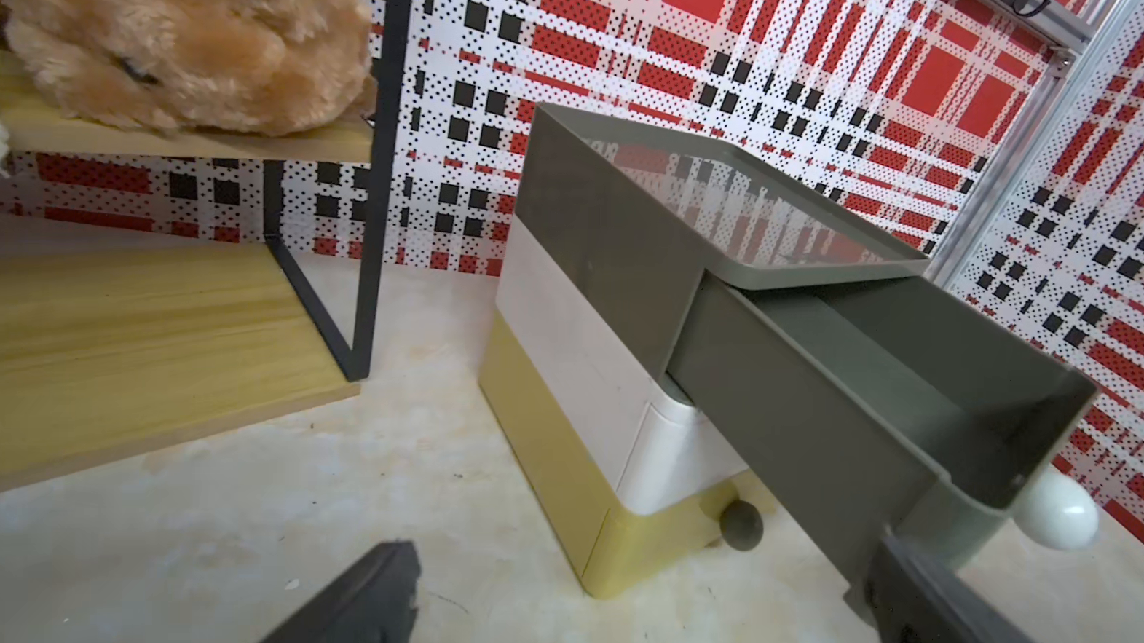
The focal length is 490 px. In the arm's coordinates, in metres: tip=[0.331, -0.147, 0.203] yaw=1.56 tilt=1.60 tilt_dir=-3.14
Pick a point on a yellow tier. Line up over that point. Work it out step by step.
Yellow tier: pixel (539, 423)
Going straight down, the gripper lands: below the image
Error right in the image ≈ -0.024 m
Error up in the image ≈ 0.194 m
Image right, in the arm's axes = (cos(yaw), sin(yaw)) = (cos(1.56), sin(1.56)) = (0.011, 1.000)
Image up, in the arm's axes = (-sin(yaw), cos(yaw)) = (-1.000, 0.011)
Move = error right × image right + error up × image up = -0.024 × (0.011, 1.000) + 0.194 × (-1.000, 0.011) = (-0.194, -0.022) m
Target = tip + move = (0.331, -0.147) + (-0.194, -0.022) = (0.137, -0.169) m
Distance to move = √((-0.194)² + (-0.022)²) = 0.195 m
Lined up before moving (within 0.02 m)? 0.195 ≥ 0.02, so no
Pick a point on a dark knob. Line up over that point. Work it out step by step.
Dark knob: pixel (740, 526)
Going straight down, the gripper lands: below the image
Error right in the image ≈ 0.117 m
Error up in the image ≈ 0.163 m
Image right, in the arm's axes = (cos(yaw), sin(yaw)) = (cos(1.56), sin(1.56)) = (0.011, 1.000)
Image up, in the arm's axes = (-sin(yaw), cos(yaw)) = (-1.000, 0.011)
Move = error right × image right + error up × image up = 0.117 × (0.011, 1.000) + 0.163 × (-1.000, 0.011) = (-0.162, 0.119) m
Target = tip + move = (0.331, -0.147) + (-0.162, 0.119) = (0.169, -0.028) m
Distance to move = √((-0.162)² + 0.119²) = 0.201 m
Lined up before moving (within 0.02 m)? 0.201 ≥ 0.02, so no
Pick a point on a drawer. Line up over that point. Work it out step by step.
Drawer: pixel (805, 400)
Going straight down, the gripper lands: below the image
Error right in the image ≈ 0.065 m
Error up in the image ≈ 0.082 m
Image right, in the arm's axes = (cos(yaw), sin(yaw)) = (cos(1.56), sin(1.56)) = (0.011, 1.000)
Image up, in the arm's axes = (-sin(yaw), cos(yaw)) = (-1.000, 0.011)
Move = error right × image right + error up × image up = 0.065 × (0.011, 1.000) + 0.082 × (-1.000, 0.011) = (-0.081, 0.066) m
Target = tip + move = (0.331, -0.147) + (-0.081, 0.066) = (0.250, -0.081) m
Distance to move = √((-0.081)² + 0.066²) = 0.104 m
Lined up before moving (within 0.02 m)? 0.104 ≥ 0.02, so no
